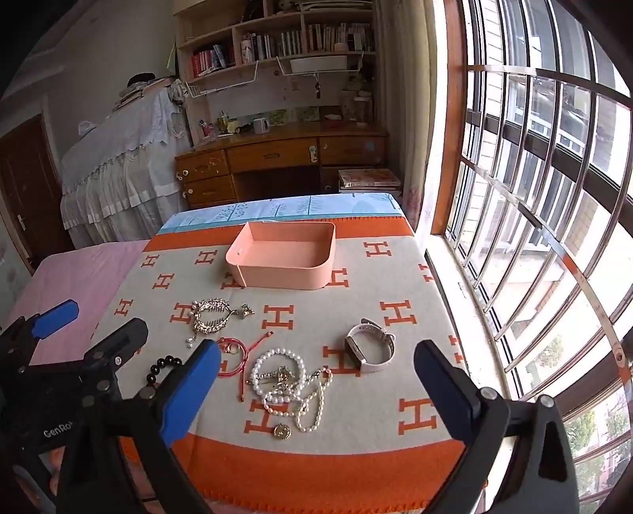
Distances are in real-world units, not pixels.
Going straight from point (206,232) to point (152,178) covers 40 inches.
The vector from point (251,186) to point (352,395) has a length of 57 inches.
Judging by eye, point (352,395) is 10 inches from the camera.
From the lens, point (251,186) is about 56 inches away.
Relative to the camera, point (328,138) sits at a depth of 42 inches.
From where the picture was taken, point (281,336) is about 13 inches away.
